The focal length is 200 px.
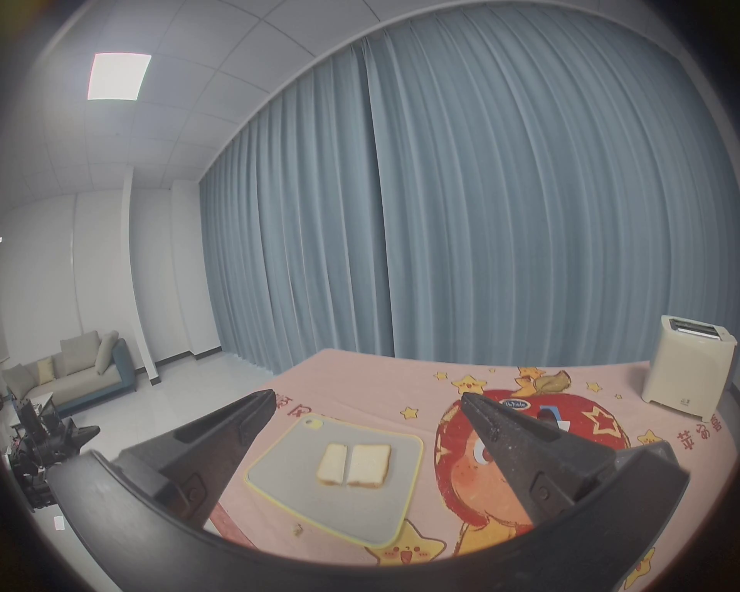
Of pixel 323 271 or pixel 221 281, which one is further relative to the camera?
pixel 221 281

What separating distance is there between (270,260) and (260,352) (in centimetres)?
108.2

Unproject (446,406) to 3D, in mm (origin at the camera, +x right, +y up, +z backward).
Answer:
(157, -228, -369)

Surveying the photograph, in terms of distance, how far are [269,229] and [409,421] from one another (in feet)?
5.403

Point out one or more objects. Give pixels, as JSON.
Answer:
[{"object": "cream toaster", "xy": [689, 363]}]

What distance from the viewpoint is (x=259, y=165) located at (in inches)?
56.79

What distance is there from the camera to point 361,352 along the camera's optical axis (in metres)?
1.244

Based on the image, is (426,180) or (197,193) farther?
(197,193)

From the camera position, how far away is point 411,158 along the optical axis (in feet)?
2.825

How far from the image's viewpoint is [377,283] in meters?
1.084

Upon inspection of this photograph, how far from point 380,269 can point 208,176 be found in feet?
9.515

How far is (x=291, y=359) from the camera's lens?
1.683 meters

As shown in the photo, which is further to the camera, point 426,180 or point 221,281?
point 221,281

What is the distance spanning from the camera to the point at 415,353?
1.074 metres

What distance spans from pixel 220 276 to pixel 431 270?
8.106ft

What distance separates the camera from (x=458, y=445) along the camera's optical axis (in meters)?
0.267

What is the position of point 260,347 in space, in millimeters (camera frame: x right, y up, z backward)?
(-1170, -545, -1938)

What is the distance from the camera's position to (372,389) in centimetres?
46.0
